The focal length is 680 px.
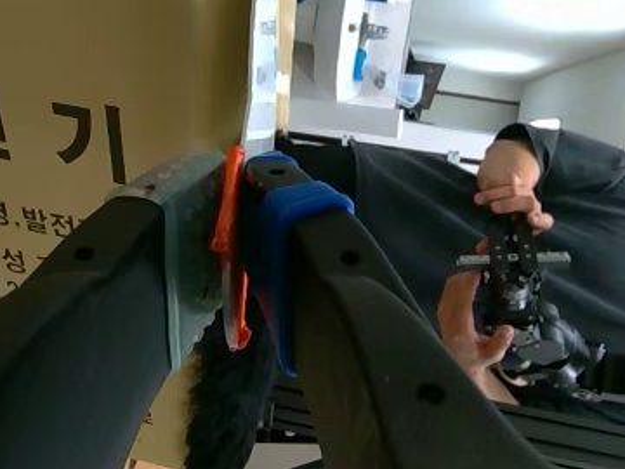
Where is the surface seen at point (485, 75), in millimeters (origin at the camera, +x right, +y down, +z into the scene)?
(755, -696, 2922)

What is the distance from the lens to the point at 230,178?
0.358 feet

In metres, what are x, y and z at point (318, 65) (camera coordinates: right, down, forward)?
(0.021, -0.610, 2.398)

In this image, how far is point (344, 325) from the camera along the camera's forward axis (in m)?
0.076

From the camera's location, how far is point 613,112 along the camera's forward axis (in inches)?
104.87

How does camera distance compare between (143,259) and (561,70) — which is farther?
(561,70)

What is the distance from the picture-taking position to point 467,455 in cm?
6.1

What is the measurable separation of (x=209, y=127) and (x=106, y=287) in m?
0.066

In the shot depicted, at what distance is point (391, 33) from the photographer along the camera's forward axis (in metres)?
2.539

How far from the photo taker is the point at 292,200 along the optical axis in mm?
98

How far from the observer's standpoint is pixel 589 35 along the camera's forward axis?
270.3 cm

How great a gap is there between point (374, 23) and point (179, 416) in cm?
250.2

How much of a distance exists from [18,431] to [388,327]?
0.126 feet

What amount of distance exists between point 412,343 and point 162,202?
0.131ft

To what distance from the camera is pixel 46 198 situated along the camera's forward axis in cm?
15.9

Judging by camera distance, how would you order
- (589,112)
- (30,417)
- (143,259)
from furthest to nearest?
(589,112) → (143,259) → (30,417)

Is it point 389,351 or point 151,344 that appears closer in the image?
point 389,351

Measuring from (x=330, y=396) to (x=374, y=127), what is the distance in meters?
2.316

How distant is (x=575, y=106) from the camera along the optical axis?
2915 mm

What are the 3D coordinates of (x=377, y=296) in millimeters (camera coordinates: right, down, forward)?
(7, 7, 80)

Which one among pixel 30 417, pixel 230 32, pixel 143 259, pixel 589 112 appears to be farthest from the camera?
pixel 589 112

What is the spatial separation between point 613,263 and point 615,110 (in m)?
1.859

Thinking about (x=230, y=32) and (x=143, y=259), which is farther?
(x=230, y=32)
